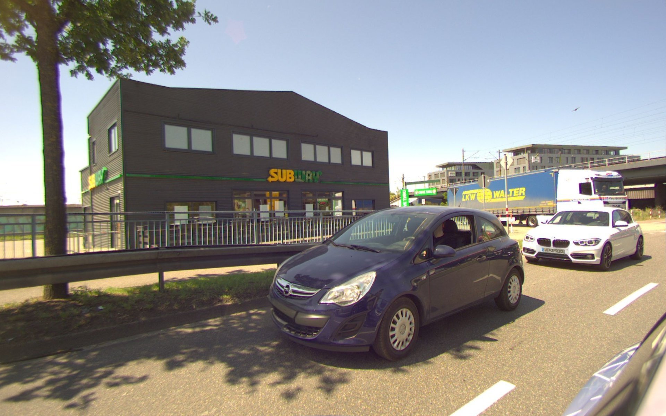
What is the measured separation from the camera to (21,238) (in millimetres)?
37785

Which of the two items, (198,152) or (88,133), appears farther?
(88,133)

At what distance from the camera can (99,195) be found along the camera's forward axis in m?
17.6

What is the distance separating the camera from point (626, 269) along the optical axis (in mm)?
7907

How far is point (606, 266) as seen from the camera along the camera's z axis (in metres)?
7.91

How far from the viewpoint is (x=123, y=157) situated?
14.2 m

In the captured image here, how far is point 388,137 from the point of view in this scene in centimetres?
2637

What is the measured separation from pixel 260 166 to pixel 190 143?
3.73 m

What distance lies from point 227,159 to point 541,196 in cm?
2234

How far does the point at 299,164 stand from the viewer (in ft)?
67.1

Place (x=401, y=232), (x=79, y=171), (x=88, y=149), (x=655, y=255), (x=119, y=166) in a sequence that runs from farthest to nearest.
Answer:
(x=79, y=171), (x=88, y=149), (x=119, y=166), (x=655, y=255), (x=401, y=232)

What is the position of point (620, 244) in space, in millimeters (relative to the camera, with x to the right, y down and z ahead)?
(6974, 945, 8236)

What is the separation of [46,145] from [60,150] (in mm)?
158

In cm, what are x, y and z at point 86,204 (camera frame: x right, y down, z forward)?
(-1433, -1, 2042)

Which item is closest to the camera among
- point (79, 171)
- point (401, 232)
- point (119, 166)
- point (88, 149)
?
point (401, 232)

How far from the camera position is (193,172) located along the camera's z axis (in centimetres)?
1615

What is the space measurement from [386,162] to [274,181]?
10.3 m

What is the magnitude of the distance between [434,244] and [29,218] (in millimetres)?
64045

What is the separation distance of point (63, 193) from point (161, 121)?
39.5ft

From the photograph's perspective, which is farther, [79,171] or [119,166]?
[79,171]

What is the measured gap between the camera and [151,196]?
1483cm

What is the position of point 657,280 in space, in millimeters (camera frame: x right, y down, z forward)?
(6390, 1428, 6686)

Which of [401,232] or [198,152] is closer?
[401,232]
